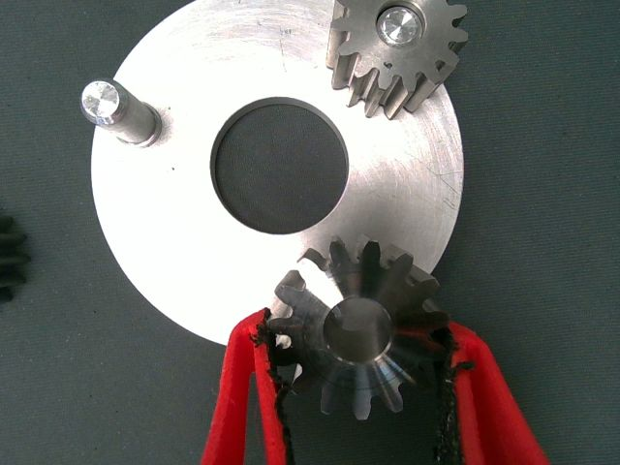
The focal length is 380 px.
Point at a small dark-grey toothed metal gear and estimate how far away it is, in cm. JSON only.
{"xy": [392, 50], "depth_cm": 10.9}
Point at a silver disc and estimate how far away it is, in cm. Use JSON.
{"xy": [220, 55], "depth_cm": 13.6}
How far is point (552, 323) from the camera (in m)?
0.148
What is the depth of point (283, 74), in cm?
13.7
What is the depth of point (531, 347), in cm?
14.8
